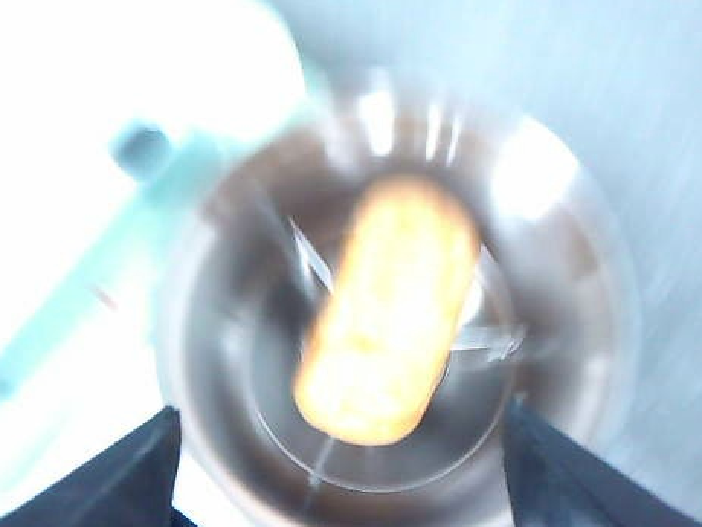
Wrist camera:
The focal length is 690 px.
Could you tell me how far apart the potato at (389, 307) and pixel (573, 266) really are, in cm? 6.0
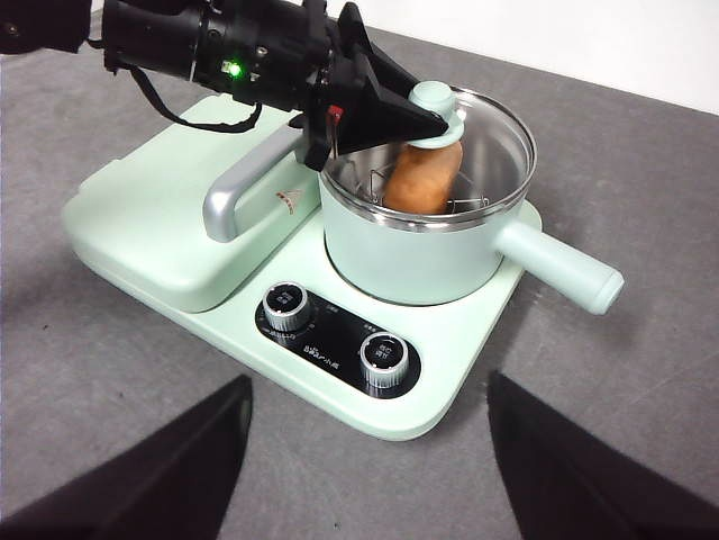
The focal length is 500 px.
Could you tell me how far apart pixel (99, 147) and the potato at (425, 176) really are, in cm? 45.2
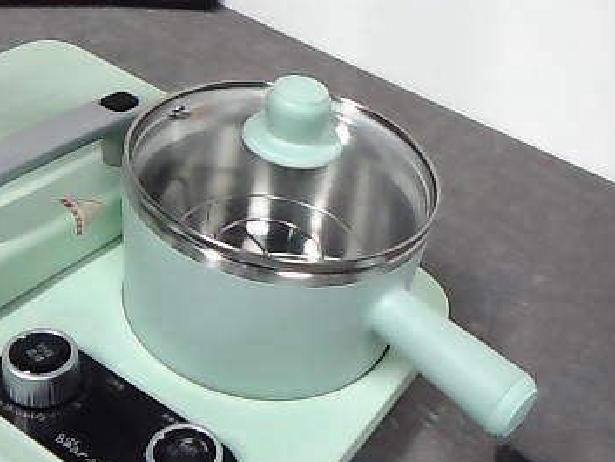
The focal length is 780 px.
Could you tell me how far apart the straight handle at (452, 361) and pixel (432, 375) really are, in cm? 1.3
